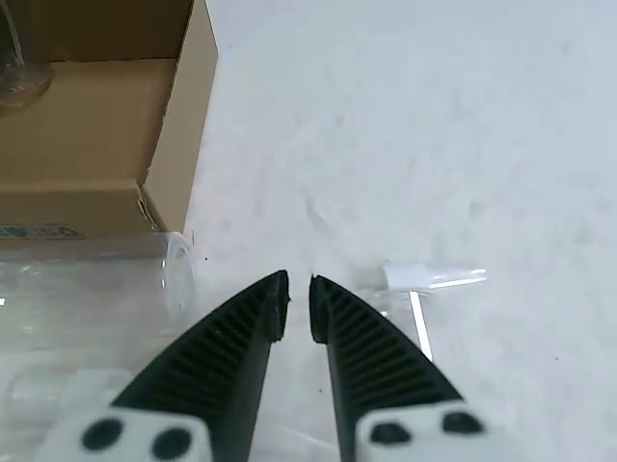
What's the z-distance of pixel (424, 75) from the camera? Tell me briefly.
It's about 11.7 inches away.
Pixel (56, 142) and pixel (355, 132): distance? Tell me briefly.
Around 7.1 inches.
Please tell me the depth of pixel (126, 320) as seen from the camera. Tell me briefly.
Somewhere near 7.8 inches.
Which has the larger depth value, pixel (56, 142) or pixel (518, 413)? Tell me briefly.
Pixel (56, 142) lies farther out.
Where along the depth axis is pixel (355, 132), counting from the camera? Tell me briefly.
Somewhere near 10.5 inches.
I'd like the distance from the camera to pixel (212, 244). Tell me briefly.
8.7 inches.
